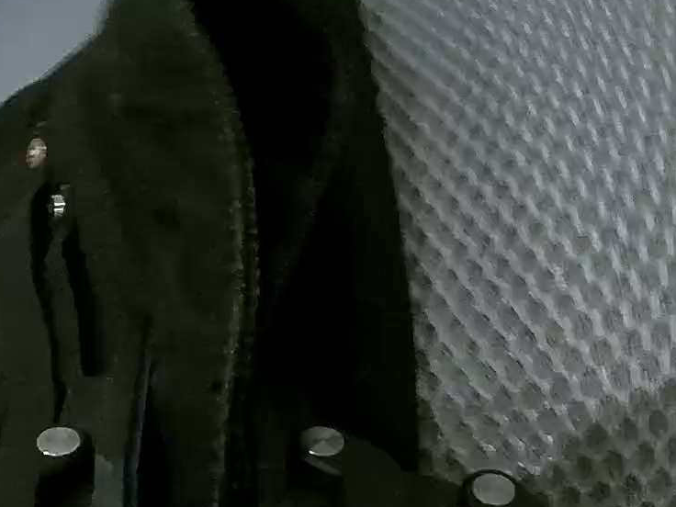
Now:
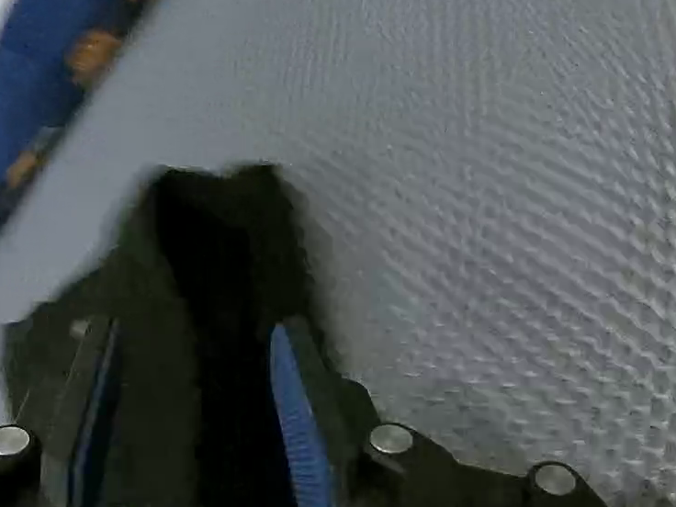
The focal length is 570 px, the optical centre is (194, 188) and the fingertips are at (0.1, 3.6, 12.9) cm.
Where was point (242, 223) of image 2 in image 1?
[316, 24]
